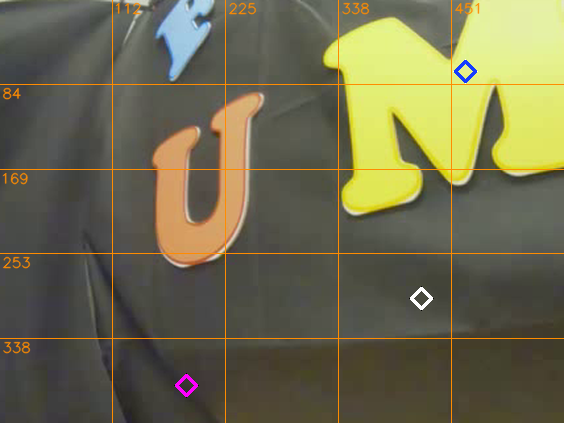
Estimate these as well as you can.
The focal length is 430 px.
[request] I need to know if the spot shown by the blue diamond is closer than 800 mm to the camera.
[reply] yes
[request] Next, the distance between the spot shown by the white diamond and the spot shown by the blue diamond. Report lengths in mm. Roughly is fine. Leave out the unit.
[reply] 309
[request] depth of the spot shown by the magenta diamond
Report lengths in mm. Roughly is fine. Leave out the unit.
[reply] 721
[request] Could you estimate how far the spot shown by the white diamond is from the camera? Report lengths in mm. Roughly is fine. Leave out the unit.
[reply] 448
